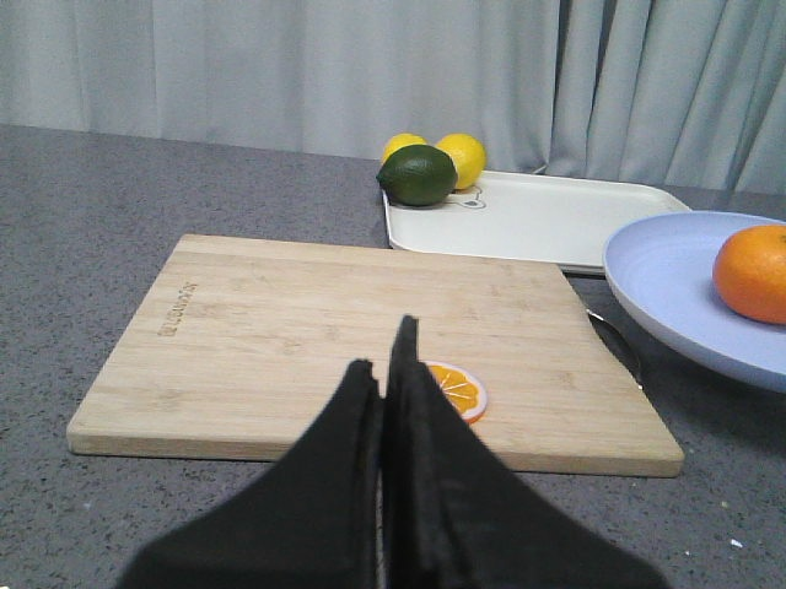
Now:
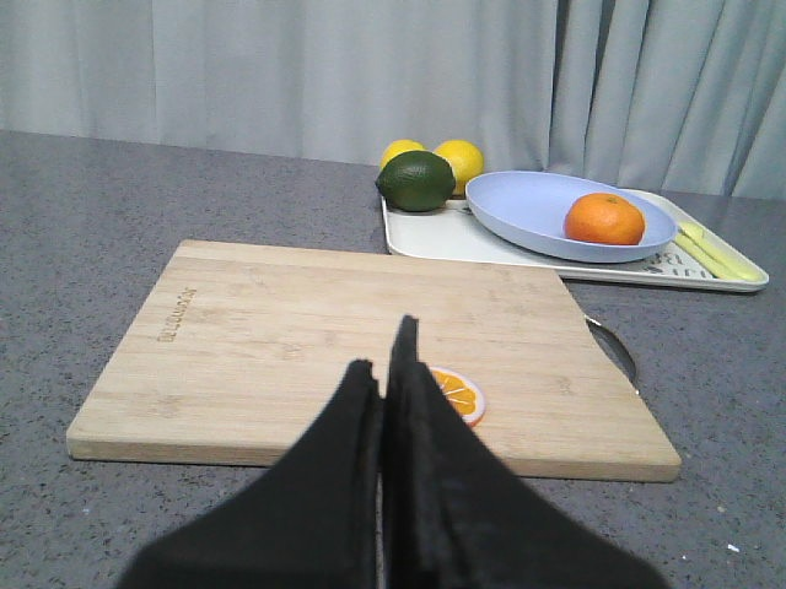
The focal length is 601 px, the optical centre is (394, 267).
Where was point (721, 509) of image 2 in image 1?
[724, 504]
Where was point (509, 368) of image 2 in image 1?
[511, 363]
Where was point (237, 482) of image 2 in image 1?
[239, 477]
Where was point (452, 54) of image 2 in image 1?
[454, 48]
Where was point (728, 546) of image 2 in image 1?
[732, 541]
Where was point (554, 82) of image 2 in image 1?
[556, 76]
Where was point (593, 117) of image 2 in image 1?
[595, 111]
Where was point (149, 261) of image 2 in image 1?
[149, 256]
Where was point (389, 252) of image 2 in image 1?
[391, 246]
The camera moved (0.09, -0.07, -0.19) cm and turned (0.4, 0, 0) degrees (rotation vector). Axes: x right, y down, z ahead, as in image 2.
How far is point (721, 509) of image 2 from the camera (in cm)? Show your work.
Same point in image 1: (724, 504)
Lens distortion: small
With the camera's turn undone = (724, 504) rotated by (-0.4, 0, 0) degrees = (725, 509)
Parallax in x = 725 - 721 = 4 px, too small to triangulate
Depth ≈ 33.0 cm
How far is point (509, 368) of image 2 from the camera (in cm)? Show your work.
Same point in image 1: (511, 363)
Lens distortion: small
With the camera's turn undone = (511, 363) rotated by (-0.4, 0, 0) degrees = (511, 367)
Parallax in x = 511 - 509 = 2 px, too small to triangulate
Depth ≈ 40.0 cm
